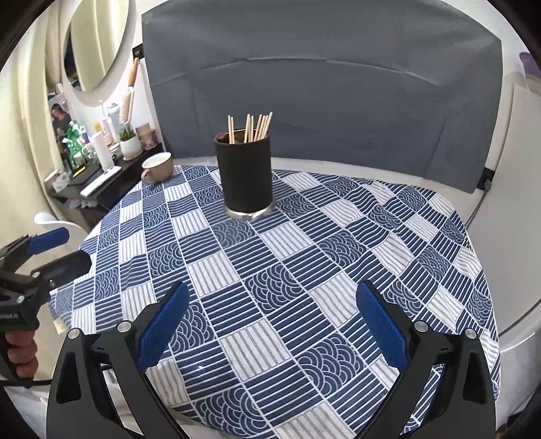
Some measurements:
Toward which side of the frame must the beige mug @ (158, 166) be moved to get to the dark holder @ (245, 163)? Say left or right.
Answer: right
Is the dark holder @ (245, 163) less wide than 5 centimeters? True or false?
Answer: false
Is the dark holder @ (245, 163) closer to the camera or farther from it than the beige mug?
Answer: closer
